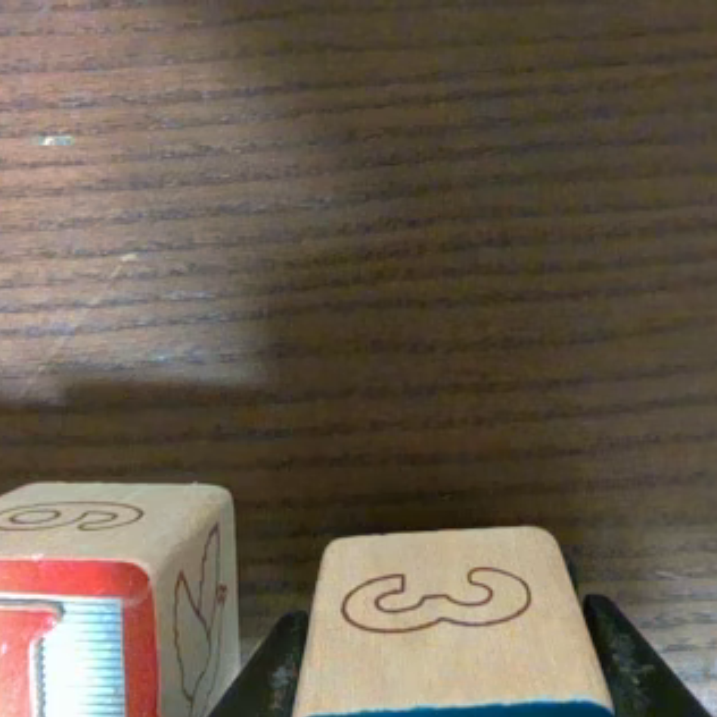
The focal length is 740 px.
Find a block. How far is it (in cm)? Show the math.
Pixel: (454, 713)
Edge pixels: (302, 672), (600, 672)
Size in the image = 600 − 302 = 298 px
True size ≈ 2.9 cm
Distance = focal length × true size / size in the image = 740 × 2.9 / 298 = 7.2 cm
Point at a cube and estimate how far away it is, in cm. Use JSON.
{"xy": [53, 609], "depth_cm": 7.3}
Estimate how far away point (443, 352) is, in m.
0.100
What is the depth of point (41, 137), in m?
0.096
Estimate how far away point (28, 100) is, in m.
0.096
